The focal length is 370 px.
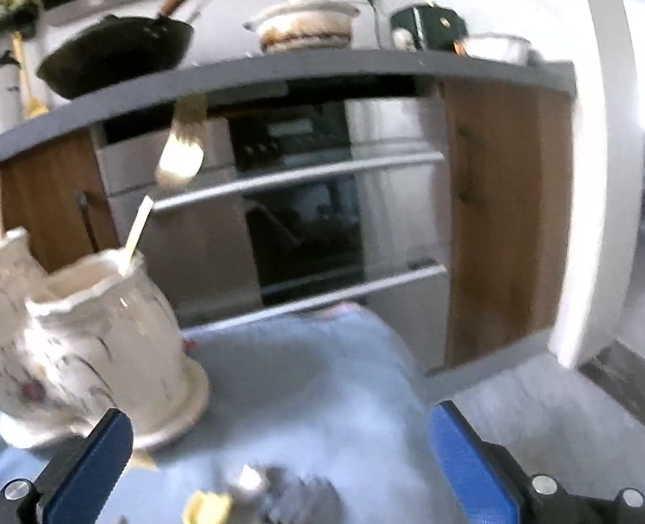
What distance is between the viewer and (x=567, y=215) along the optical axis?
2.714 ft

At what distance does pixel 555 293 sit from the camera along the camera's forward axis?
2.970ft

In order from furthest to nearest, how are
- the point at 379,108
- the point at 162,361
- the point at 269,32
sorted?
the point at 269,32 → the point at 379,108 → the point at 162,361

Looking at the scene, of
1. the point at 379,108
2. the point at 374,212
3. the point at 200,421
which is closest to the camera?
the point at 200,421

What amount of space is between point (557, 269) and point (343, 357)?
883mm

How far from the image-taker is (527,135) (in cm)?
70.4

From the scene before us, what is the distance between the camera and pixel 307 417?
21.9 cm

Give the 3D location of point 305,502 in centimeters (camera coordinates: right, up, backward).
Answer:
(-0.6, -12.2, -15.9)

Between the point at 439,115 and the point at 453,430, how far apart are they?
2.107 feet

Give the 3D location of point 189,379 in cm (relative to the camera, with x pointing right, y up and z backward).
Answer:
(-9.0, -7.9, -23.0)

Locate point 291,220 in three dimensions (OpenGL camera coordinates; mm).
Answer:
(-48, 67, -592)

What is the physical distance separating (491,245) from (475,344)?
0.820ft

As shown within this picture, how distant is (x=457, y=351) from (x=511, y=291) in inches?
8.05

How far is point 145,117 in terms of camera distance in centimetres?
50.6

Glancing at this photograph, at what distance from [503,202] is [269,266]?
517 millimetres

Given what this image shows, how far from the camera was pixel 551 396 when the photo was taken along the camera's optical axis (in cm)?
81.6

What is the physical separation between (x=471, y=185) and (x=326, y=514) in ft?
2.201

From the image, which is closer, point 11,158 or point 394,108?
point 11,158

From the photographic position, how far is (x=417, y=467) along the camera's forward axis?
17.4 centimetres

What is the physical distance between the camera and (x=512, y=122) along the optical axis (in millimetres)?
679

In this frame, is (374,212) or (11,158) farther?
(374,212)

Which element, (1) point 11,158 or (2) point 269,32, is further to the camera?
(2) point 269,32

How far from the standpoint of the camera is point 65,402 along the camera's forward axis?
172mm
